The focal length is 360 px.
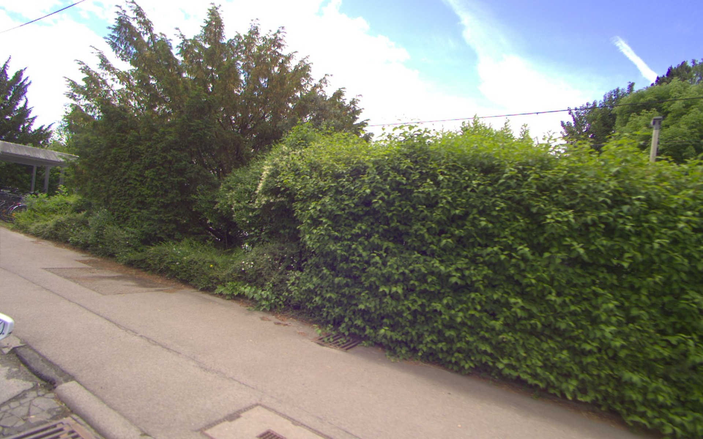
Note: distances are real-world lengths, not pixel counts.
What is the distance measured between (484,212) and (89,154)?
914cm

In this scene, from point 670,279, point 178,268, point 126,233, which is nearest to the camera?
point 670,279

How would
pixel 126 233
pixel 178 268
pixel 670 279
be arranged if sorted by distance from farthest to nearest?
1. pixel 126 233
2. pixel 178 268
3. pixel 670 279

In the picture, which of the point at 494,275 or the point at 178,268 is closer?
the point at 494,275

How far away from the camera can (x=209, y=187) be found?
745 centimetres

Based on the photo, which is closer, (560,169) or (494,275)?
(560,169)

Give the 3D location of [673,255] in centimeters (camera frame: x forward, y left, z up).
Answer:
(306, -271, -21)

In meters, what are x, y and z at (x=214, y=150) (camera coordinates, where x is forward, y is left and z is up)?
(7.60, 2.92, 1.59)

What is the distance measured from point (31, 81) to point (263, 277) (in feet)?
70.0

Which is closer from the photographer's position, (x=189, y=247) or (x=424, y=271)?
(x=424, y=271)

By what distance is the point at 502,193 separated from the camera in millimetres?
3743

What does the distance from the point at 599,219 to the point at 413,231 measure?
180 cm

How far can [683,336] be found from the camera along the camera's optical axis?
3116mm

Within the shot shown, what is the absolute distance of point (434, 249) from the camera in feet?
13.3

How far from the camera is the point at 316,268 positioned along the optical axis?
5554 mm

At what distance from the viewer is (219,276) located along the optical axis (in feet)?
20.7

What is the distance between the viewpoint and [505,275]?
12.5 ft

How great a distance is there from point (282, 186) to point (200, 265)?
2215 mm

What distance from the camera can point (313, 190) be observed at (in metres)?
5.09

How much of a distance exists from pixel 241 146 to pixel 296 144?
255 centimetres

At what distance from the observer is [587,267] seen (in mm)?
3531

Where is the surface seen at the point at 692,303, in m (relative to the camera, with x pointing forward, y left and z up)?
(3.07, -2.89, -0.61)

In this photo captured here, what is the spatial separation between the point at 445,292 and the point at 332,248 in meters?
1.50
